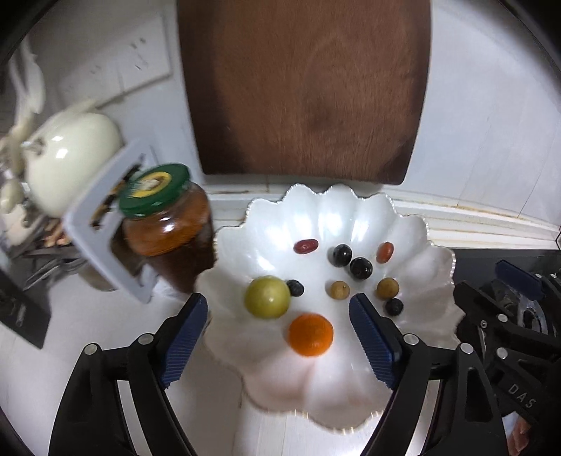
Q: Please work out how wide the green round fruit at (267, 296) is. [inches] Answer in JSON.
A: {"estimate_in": 1.9}
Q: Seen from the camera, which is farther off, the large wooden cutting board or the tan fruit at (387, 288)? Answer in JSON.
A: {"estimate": "tan fruit"}
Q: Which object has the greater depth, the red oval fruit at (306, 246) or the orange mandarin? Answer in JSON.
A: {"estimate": "red oval fruit"}
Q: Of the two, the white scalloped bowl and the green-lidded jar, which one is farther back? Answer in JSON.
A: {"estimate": "white scalloped bowl"}
